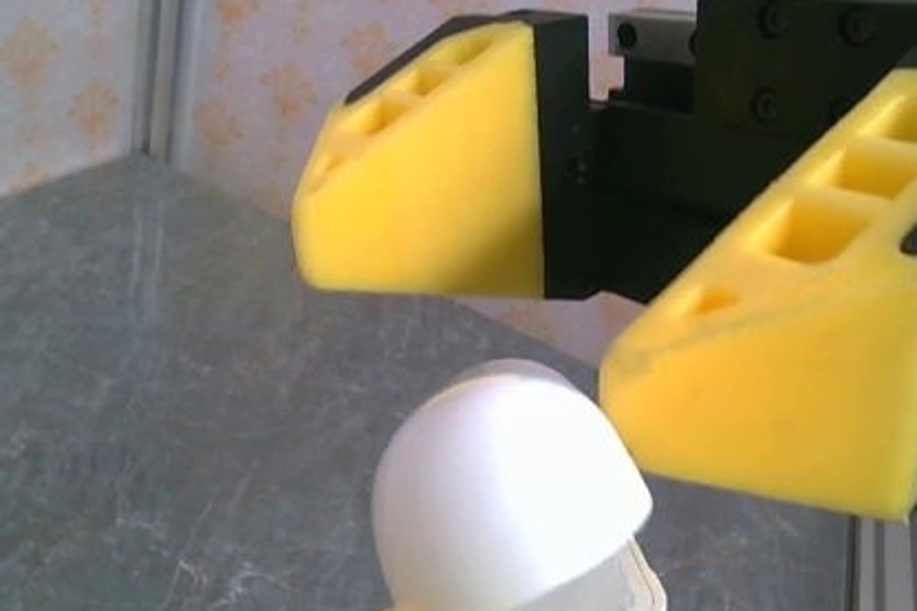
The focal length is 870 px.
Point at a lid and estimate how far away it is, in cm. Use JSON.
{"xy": [510, 475], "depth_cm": 6.2}
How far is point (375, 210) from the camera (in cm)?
15.2
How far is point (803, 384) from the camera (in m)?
0.093
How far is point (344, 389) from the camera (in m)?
0.614
